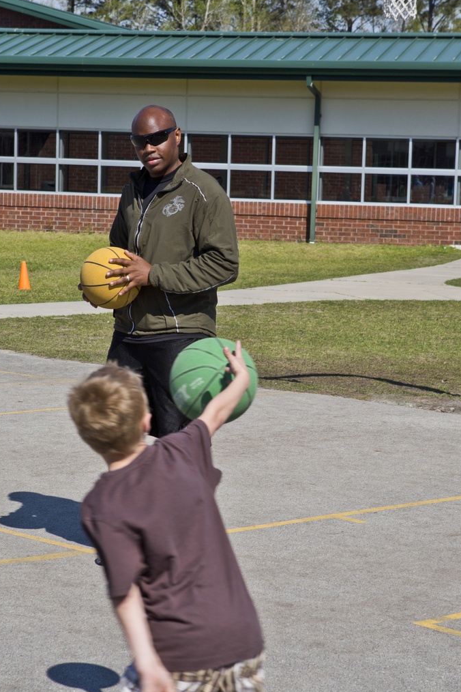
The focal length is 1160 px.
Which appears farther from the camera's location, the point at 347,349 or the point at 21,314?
the point at 21,314

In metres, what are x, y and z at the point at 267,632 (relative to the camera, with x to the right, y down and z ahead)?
(0.16, 1.20, 4.85)

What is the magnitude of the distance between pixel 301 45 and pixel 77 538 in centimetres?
2903

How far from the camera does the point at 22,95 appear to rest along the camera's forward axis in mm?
34310

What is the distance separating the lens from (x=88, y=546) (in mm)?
6153

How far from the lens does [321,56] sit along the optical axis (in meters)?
32.1

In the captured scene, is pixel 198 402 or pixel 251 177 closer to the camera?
pixel 198 402

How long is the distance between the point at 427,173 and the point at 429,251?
2436mm

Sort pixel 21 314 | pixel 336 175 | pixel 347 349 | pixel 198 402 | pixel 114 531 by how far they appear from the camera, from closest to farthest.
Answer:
1. pixel 114 531
2. pixel 198 402
3. pixel 347 349
4. pixel 21 314
5. pixel 336 175

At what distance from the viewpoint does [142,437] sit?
3.06 meters

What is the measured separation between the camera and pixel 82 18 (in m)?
39.6

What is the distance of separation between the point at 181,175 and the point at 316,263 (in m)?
23.5

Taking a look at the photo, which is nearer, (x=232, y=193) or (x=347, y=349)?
(x=347, y=349)

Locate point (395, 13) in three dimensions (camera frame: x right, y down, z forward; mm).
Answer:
(1927, -3864, 13615)

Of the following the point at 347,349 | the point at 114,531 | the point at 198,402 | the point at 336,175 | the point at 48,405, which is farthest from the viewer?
the point at 336,175

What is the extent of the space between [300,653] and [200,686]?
5.85ft

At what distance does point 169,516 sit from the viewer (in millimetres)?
2907

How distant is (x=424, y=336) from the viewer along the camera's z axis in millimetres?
15705

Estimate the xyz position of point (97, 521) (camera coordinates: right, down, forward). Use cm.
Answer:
(-33, 43, 286)

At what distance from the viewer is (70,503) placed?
22.7 ft

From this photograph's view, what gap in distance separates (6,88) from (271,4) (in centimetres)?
3927

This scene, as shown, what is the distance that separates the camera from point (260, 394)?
1103cm

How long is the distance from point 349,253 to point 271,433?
21.7m
